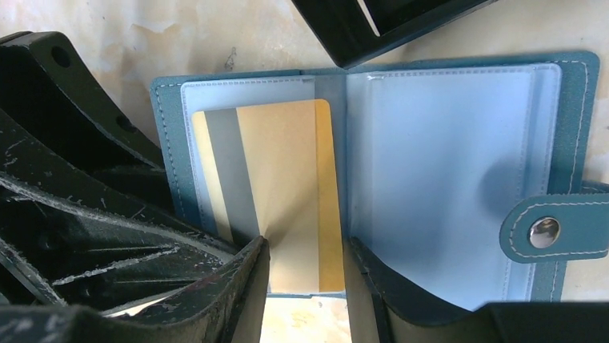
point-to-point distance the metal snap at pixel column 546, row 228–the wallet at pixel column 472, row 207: 2.5 cm
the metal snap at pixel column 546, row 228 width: 1.0 cm
